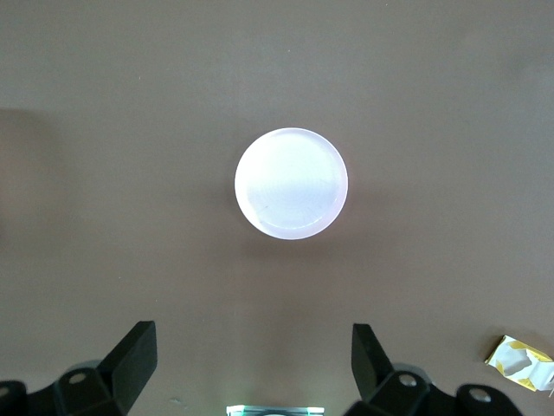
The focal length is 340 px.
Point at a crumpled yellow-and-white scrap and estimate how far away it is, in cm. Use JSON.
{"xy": [519, 361], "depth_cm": 61.2}
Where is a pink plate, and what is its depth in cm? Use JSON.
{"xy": [291, 183], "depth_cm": 56.5}
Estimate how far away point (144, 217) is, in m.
0.584
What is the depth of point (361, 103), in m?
0.535
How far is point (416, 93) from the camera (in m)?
0.530
